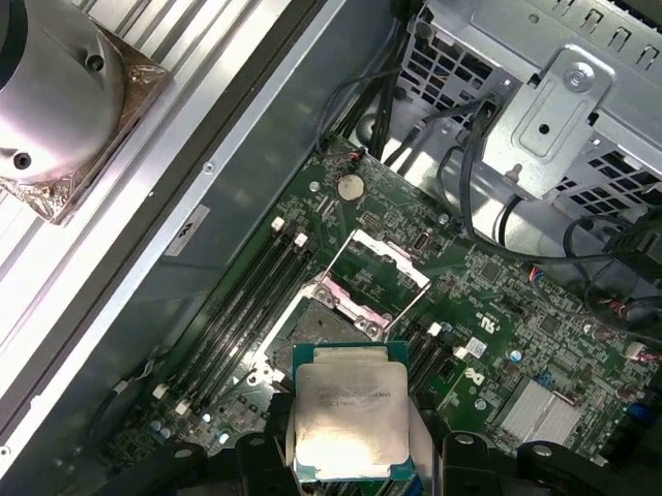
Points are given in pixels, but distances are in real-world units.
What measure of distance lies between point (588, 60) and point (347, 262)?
19.6 centimetres

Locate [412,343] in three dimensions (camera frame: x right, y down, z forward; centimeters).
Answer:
(6.2, 6.7, 30.3)

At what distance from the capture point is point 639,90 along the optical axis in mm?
232

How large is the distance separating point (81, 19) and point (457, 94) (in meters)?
0.295

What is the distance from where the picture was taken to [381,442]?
0.504ft

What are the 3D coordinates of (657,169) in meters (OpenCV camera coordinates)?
(0.188, -0.047, 0.232)

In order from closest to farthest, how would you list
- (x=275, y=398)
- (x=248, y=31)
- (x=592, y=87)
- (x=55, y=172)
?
1. (x=275, y=398)
2. (x=592, y=87)
3. (x=55, y=172)
4. (x=248, y=31)

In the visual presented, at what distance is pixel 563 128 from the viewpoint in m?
0.231

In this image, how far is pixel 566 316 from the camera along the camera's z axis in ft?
1.002

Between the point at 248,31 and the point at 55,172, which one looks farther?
the point at 248,31

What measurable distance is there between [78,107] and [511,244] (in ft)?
1.120

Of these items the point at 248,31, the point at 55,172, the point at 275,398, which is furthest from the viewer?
the point at 248,31

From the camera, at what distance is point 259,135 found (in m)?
0.188

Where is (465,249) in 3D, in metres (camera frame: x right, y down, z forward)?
(0.104, -0.002, 0.310)

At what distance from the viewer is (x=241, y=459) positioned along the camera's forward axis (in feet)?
0.333

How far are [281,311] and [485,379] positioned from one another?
16.0 cm

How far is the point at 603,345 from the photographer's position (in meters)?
0.303

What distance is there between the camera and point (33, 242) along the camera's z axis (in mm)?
341

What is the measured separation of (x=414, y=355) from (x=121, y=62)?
33.1 centimetres

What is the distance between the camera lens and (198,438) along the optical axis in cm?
30.4

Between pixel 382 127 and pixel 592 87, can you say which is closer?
pixel 592 87

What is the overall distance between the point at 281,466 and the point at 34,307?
0.334 m
